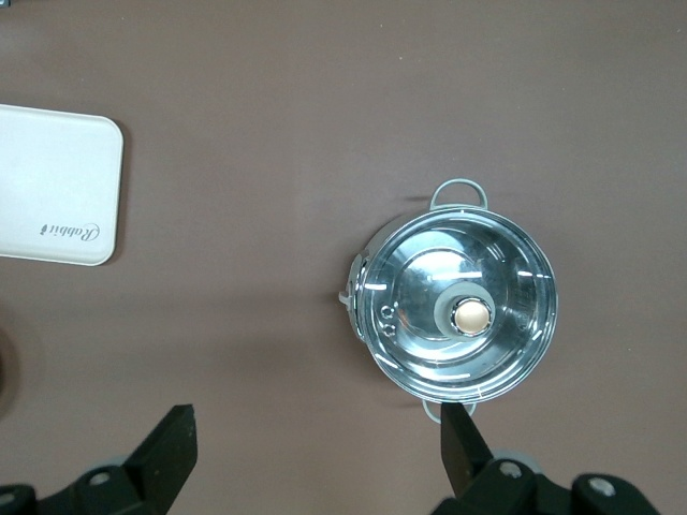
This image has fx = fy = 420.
Say the depth of pixel x=671, y=309. Roughly is fine. Don't use digits. Sixty-four centimetres
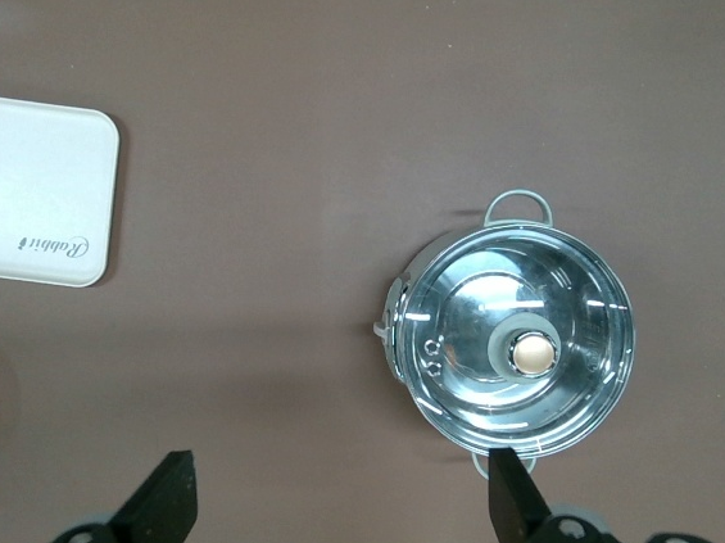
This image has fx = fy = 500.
Say the depth of pixel x=308, y=225. Roughly is fine. Don't use digits. Sixty-three centimetres
